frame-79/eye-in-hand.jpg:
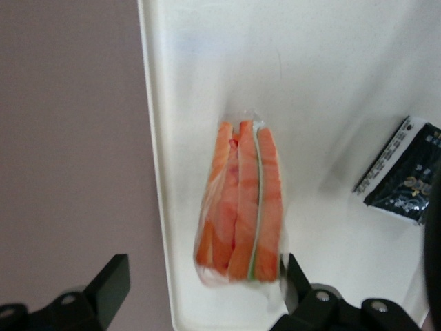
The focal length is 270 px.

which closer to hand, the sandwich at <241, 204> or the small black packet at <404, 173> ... the sandwich
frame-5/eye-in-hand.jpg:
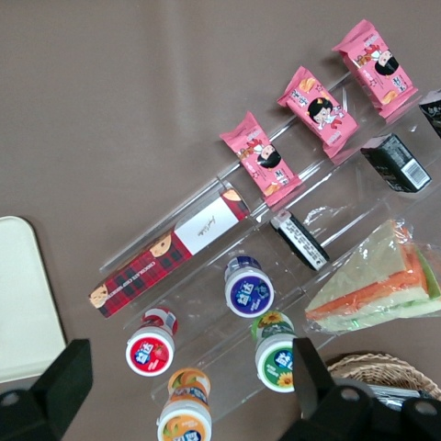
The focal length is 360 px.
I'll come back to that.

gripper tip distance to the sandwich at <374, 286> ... 25.0 cm
